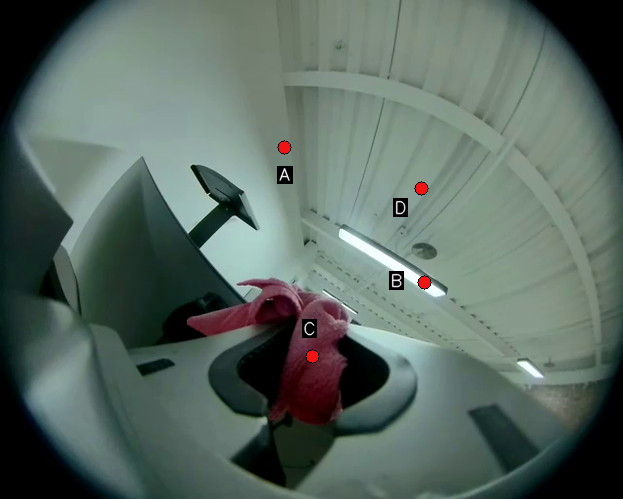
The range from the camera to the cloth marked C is 8 cm.
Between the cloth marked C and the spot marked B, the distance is 142 cm.
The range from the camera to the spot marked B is 109 cm.
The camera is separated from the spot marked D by 94 cm.
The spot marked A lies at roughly 118 cm from the camera.
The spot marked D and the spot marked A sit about 121 cm from each other.
